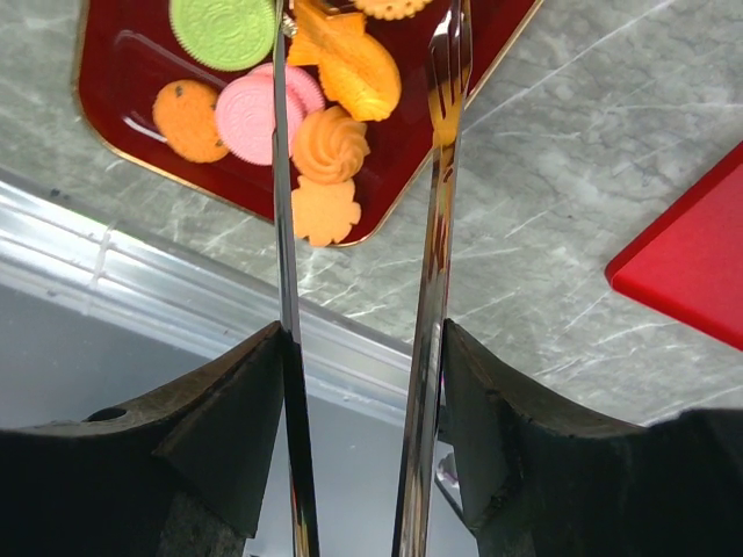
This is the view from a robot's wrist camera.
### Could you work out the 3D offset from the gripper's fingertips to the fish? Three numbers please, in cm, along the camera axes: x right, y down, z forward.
(-0.4, -11.1, 6.1)

